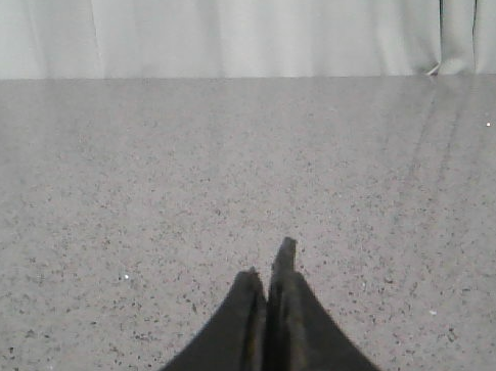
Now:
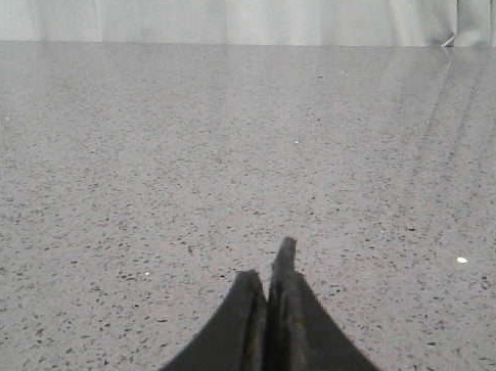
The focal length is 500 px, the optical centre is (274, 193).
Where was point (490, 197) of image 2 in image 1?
[461, 246]
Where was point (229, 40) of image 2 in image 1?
[225, 72]
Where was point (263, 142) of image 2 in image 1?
[258, 190]
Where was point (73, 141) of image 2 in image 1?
[84, 194]
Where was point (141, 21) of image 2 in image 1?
[141, 58]
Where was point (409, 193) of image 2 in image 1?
[389, 243]
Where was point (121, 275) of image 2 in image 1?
[135, 336]
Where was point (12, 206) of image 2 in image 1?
[35, 267]
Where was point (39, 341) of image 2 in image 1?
out of view
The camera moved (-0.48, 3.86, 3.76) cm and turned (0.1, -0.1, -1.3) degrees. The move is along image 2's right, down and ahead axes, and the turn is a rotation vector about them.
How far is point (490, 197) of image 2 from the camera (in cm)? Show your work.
Same point in image 1: (461, 246)
Lens distortion: small
Corrected for the turn = (461, 246) rotated by (-0.1, 0.1, 1.3) degrees = (461, 251)
Shift in y = 251 − 197 = 54 px
Pixels from centre = 251 − 193 = 58 px
Depth = (focal length × move down − pixels from centre × move ahead) ÷ shift = (500 × 3.86 − 58 × 3.76) ÷ 54 = (1930 − 218.08) ÷ 54 = 1711.92 ÷ 54 = 31.7 cm
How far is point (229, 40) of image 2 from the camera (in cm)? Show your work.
Same point in image 1: (225, 72)
Lens distortion: small
Corrected for the turn = (225, 72) rotated by (-0.1, 0.1, 1.3) degrees = (229, 72)
Shift in y = 72 − 40 = 32 px
Pixels from centre = 72 − 193 = -121 px
Depth = (focal length × move down − pixels from centre × move ahead) ÷ shift = (500 × 3.86 − (-121) × 3.76) ÷ 32 = (1930 − (-454.96)) ÷ 32 = 2384.96 ÷ 32 = 74.5 cm
